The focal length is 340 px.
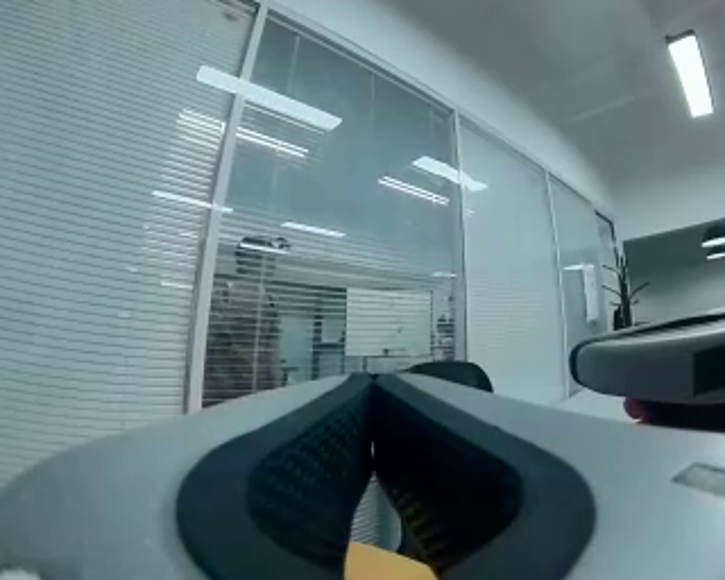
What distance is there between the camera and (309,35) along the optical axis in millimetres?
1091

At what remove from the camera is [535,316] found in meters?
1.957

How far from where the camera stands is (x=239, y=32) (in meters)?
0.917

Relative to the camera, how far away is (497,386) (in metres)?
1.654

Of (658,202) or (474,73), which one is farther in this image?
(658,202)

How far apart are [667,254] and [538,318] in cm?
355.4

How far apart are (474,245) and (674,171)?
3.472 meters

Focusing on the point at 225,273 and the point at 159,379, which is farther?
the point at 225,273

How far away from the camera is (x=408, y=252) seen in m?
1.346

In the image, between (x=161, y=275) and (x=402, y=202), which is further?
(x=402, y=202)

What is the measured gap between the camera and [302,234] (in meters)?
1.065

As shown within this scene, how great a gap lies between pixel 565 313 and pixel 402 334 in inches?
62.53

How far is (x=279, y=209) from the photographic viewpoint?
1.019 metres

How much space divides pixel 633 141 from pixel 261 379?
4.371 meters

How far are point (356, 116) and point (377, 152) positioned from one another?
0.168 meters

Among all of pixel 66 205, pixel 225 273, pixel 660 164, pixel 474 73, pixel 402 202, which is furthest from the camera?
pixel 660 164

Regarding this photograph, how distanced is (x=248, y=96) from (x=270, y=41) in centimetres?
27.1

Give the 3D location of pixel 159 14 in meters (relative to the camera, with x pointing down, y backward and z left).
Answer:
(-0.824, -0.749, 0.654)

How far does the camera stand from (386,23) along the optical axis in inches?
53.33

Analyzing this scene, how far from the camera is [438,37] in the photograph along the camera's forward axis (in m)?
1.614

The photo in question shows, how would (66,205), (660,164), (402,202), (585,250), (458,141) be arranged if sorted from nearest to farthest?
(66,205)
(402,202)
(458,141)
(585,250)
(660,164)

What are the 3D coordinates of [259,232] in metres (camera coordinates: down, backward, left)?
(-0.164, -0.977, 0.306)

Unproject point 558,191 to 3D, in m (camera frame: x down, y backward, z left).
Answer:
(-0.724, -2.395, -1.559)
